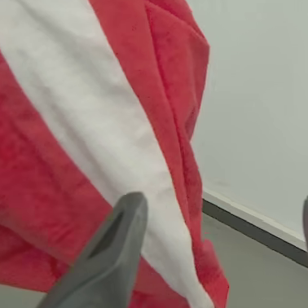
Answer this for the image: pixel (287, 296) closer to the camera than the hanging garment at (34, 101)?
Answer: No
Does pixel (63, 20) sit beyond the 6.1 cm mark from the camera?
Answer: Yes
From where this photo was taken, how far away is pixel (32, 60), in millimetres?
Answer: The depth is 143 mm.
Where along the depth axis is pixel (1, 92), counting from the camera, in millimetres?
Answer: It's roughly 145 mm from the lens.
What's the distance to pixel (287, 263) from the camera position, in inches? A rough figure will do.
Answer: 32 in.
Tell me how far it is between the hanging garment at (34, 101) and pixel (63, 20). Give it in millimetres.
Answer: About 28 mm apart.
